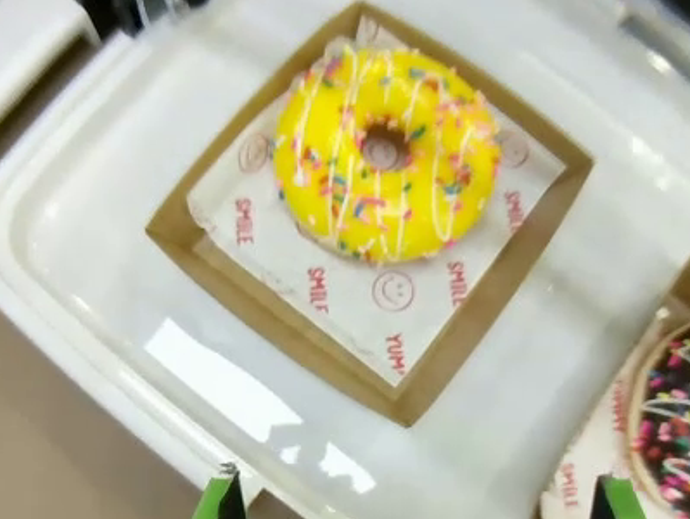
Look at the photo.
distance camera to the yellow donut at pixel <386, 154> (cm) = 26.3
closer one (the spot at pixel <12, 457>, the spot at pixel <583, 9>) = spot at pixel <12, 457>
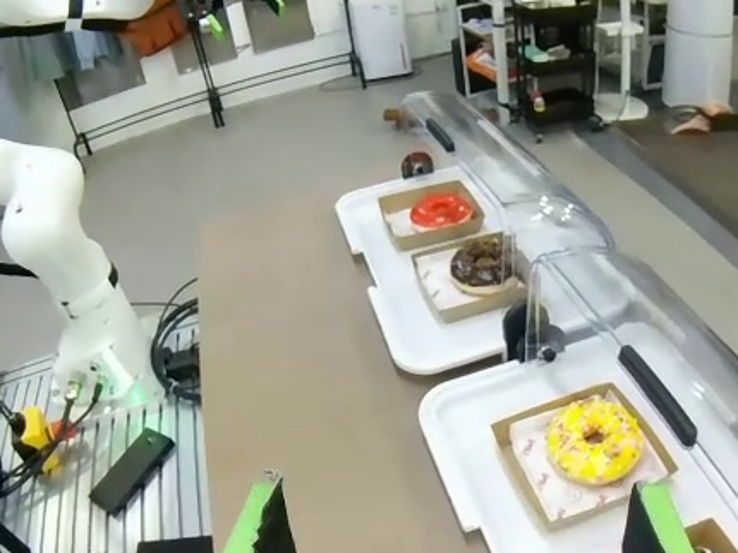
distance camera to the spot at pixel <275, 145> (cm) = 345.8
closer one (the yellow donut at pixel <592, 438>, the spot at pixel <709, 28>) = yellow donut at pixel <592, 438>
